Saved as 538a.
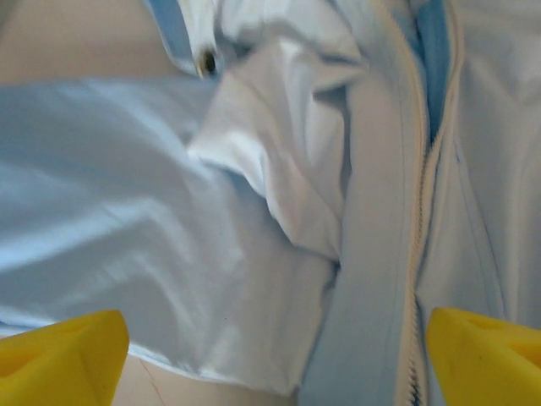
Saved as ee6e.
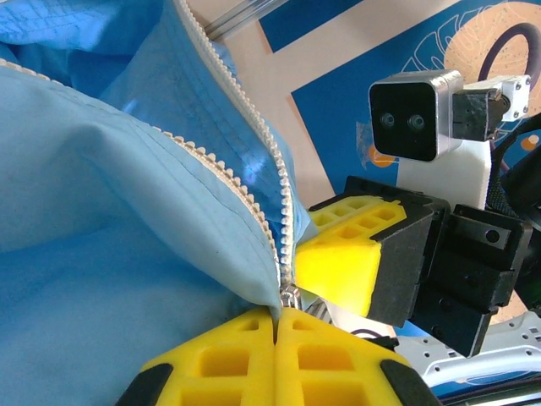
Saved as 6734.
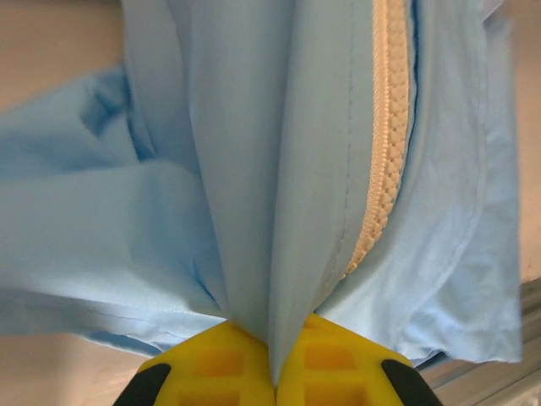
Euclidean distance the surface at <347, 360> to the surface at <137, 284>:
11.0cm
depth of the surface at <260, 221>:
8.9cm
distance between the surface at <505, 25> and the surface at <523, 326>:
28.4cm
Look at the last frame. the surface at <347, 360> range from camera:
6.8cm
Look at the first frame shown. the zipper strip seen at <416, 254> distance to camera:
17.8cm
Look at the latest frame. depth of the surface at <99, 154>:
16.0cm
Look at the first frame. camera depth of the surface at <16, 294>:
17.0cm
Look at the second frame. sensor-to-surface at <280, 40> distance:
81.9cm
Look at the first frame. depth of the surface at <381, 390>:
15.5cm
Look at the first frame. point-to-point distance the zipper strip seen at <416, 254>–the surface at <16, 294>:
21.1cm
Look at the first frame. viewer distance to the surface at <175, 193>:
21.5cm
